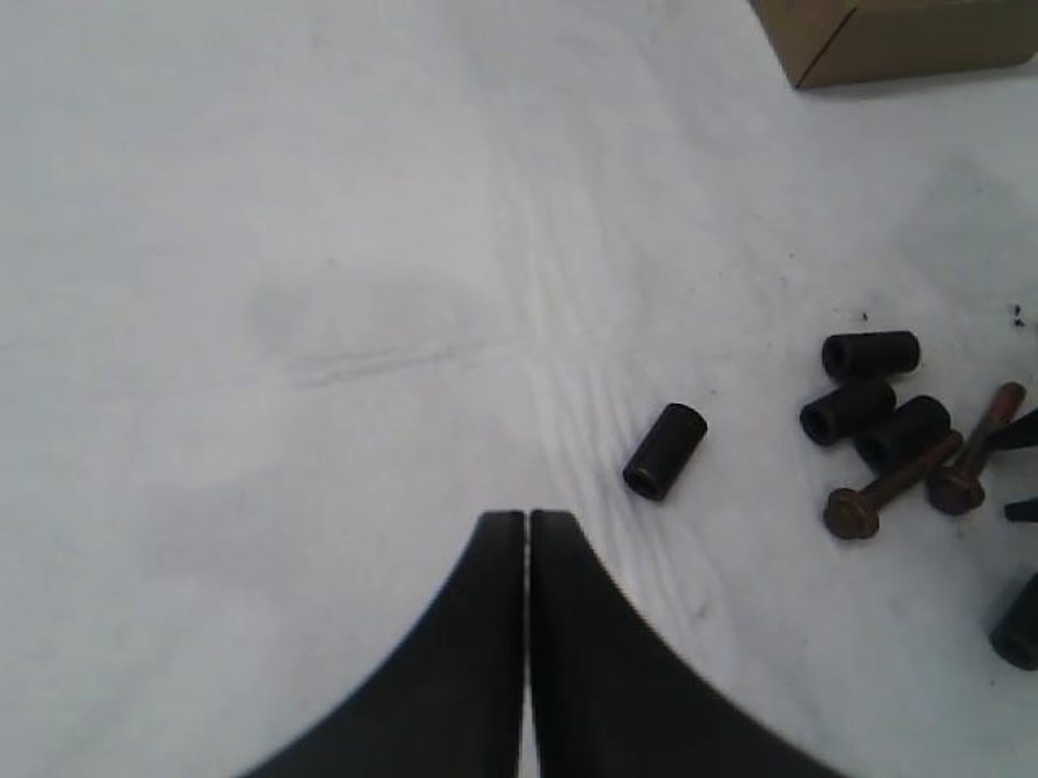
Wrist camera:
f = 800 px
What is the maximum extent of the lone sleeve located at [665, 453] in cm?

About 3.6 cm.

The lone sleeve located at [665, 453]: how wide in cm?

It's about 1.7 cm across.

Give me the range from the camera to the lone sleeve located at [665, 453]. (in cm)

Maybe 28.5 cm.

